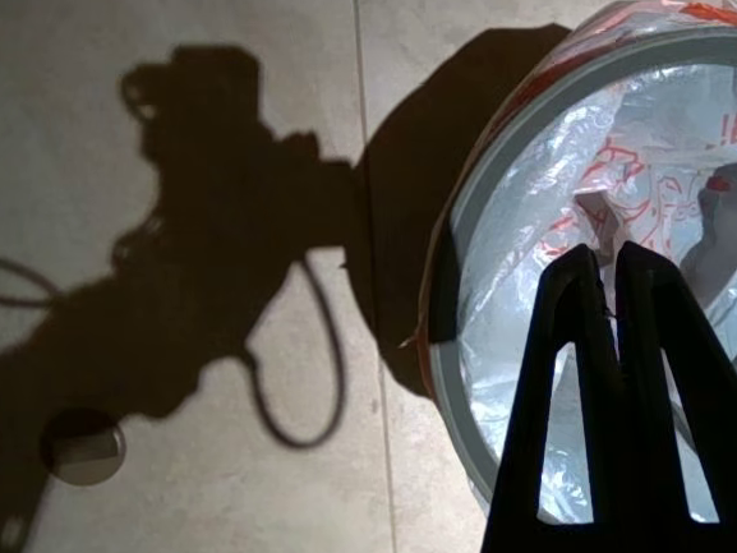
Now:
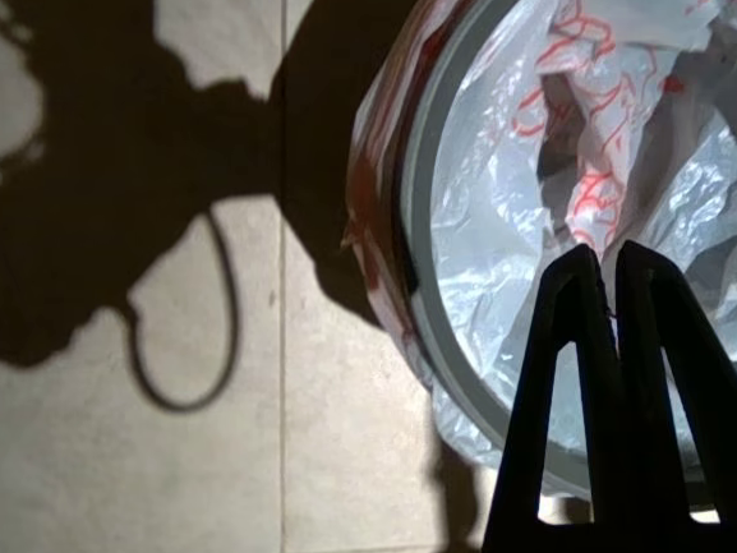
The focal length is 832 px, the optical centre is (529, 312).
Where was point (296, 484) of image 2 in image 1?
out of view
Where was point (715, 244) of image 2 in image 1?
out of view
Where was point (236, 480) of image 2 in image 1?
out of view
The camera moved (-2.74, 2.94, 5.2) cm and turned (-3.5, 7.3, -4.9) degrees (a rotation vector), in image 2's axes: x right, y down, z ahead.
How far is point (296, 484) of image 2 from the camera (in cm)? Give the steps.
Match in image 1: out of view, so can't triangulate
Depth by eye ≈ 60.8 cm
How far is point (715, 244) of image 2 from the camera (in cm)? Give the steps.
Match in image 1: out of view, so can't triangulate
Depth by eye ≈ 42.4 cm
